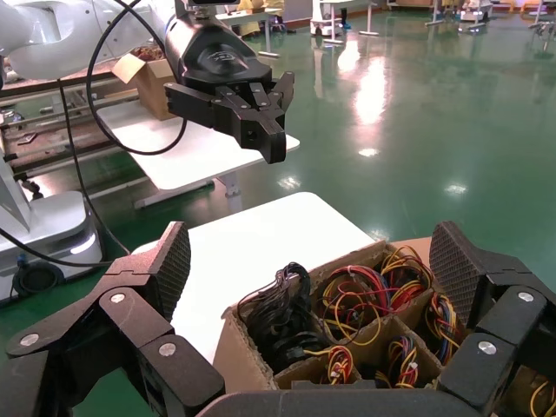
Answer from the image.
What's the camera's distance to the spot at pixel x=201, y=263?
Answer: About 0.94 m.
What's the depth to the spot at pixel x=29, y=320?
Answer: About 1.65 m.
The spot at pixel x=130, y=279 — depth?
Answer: About 0.11 m.
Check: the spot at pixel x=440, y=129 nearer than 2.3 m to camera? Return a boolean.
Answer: False
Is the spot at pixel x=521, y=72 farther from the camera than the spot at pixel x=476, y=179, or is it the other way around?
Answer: The spot at pixel x=521, y=72.
